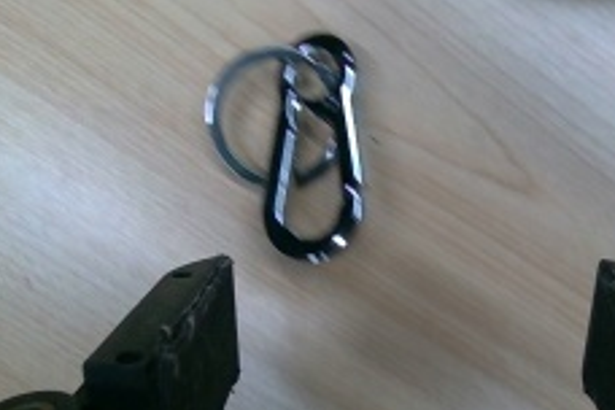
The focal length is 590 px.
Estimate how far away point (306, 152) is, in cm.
13.2
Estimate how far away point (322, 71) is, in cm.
12.6
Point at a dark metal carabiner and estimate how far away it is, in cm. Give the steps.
Location: (314, 249)
Opposite edges: (314, 36), (314, 262)
Span in the image = 262 - 36 = 226 px
Physical span ≈ 4.9 cm
Distance = focal length · physical span / span in the image = 590 · 4.9 / 226 = 12.8 cm
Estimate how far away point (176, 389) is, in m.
0.072
